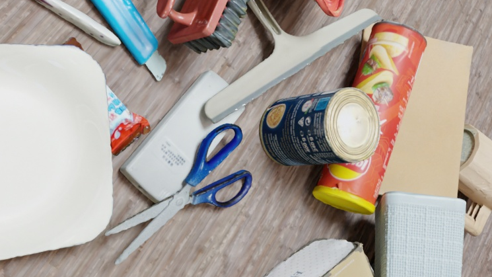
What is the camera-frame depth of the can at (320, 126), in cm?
62.6
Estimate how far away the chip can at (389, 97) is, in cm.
69.1
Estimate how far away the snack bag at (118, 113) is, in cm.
52.4
